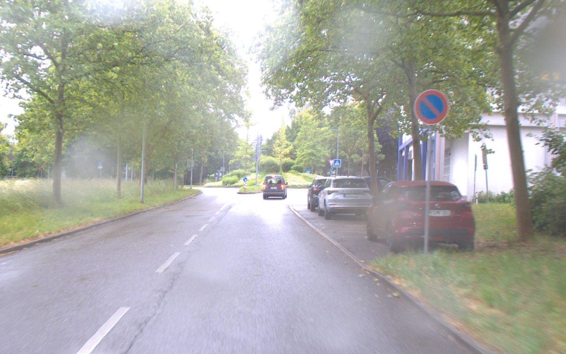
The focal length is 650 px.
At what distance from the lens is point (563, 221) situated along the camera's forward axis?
1823cm

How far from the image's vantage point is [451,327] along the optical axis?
262 inches

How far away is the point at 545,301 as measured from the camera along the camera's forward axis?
7099 millimetres

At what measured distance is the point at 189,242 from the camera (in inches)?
604

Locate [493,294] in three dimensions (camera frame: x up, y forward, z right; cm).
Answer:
(-125, 745, 236)

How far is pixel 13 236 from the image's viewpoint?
14.0m

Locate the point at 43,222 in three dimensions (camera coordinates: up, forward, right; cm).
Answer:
(-119, 1743, -653)

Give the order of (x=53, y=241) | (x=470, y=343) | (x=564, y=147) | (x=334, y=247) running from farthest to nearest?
(x=564, y=147), (x=53, y=241), (x=334, y=247), (x=470, y=343)

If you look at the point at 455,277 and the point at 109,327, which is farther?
the point at 455,277

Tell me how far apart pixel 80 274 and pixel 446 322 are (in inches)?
230

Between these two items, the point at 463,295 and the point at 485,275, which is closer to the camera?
the point at 463,295

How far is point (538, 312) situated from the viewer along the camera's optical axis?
595 cm

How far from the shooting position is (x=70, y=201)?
28.0 metres

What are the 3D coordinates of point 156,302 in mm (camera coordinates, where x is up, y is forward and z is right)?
(-1489, 7998, -1568)

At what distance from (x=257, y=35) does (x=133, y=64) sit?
5506mm

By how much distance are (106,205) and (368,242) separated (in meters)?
16.8

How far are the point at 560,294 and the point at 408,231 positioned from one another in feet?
20.3

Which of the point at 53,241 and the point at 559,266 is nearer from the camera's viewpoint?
the point at 559,266

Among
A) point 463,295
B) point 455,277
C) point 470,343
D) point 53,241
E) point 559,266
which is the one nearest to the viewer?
point 470,343

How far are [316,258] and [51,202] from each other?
15959 mm

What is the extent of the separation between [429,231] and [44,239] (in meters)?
9.26

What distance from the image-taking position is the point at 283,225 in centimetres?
2133

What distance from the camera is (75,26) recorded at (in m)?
21.4
